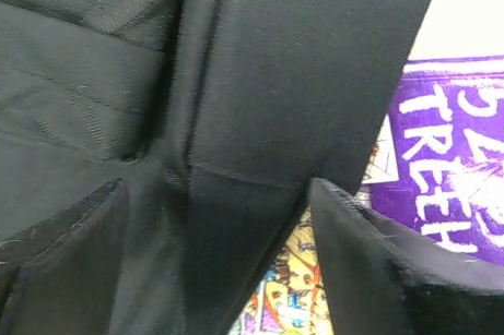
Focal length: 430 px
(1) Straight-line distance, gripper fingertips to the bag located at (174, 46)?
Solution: 0.051 m
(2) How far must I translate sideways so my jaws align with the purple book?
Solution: 0.086 m right
